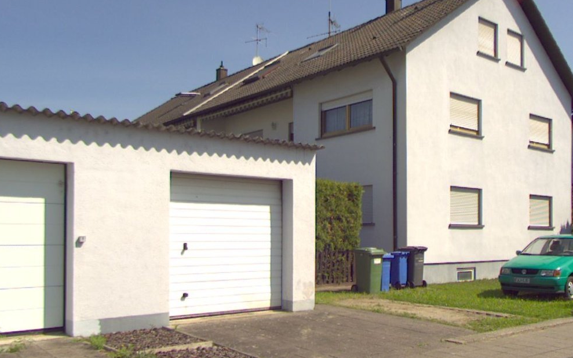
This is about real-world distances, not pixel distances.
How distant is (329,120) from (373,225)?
13.9 feet

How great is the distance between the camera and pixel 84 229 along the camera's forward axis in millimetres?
7878

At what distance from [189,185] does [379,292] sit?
614 centimetres

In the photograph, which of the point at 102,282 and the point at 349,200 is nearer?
the point at 102,282

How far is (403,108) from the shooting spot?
16546 mm

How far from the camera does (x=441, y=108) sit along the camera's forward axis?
684 inches

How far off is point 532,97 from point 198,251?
1595 centimetres

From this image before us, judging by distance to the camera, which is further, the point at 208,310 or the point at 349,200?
the point at 349,200

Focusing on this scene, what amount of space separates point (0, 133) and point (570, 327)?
8.54 metres

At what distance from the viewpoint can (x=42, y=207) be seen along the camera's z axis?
25.8 ft

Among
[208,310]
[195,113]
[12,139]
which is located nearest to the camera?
[12,139]

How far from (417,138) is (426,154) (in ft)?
2.06

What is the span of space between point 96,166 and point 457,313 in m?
6.54

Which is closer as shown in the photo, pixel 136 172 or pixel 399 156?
pixel 136 172

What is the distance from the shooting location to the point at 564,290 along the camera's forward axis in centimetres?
1191

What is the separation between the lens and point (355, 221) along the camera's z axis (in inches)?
610

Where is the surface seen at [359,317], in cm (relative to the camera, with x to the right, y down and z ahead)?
(122, 221, 941)

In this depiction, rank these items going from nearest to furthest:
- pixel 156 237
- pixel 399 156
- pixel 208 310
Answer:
pixel 156 237 < pixel 208 310 < pixel 399 156

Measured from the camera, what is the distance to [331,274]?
15.1 meters

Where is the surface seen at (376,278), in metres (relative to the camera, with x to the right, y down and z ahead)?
(2.14, 2.29, 13.51)

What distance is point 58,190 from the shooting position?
26.3ft

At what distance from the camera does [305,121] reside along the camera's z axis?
20.0 meters

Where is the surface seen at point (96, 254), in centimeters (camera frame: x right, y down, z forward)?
(-262, 100, 794)
